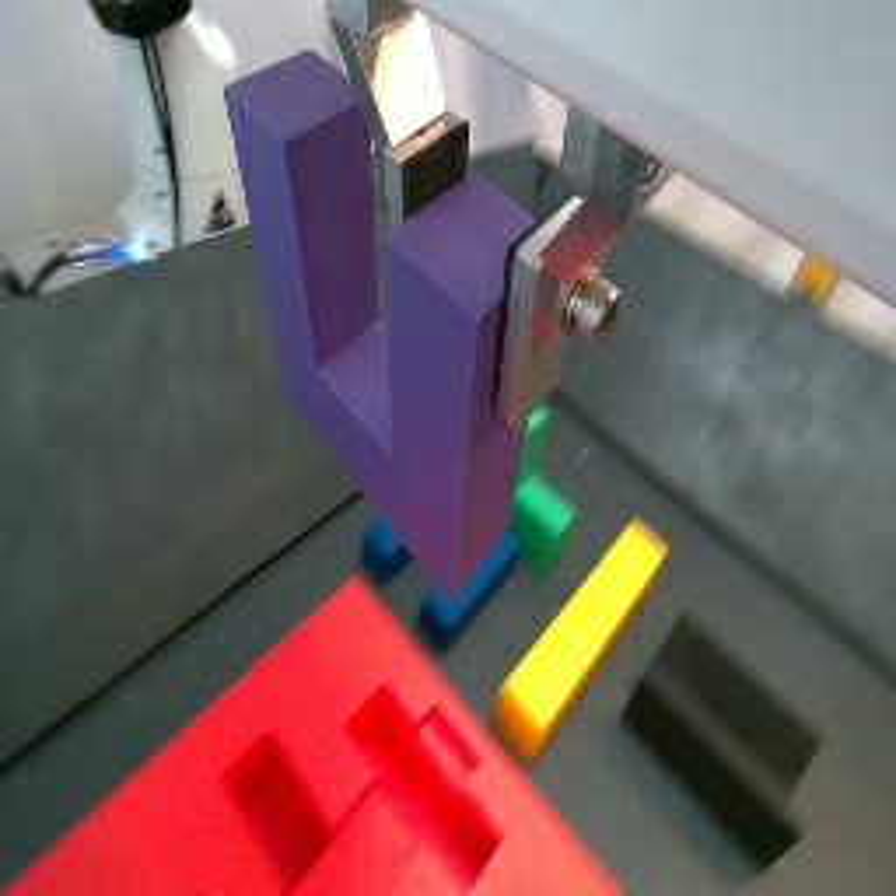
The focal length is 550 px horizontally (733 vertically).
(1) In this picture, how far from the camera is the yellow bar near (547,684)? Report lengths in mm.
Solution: It's 404 millimetres away.
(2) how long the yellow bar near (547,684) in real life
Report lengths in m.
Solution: Best guess, 0.206 metres.
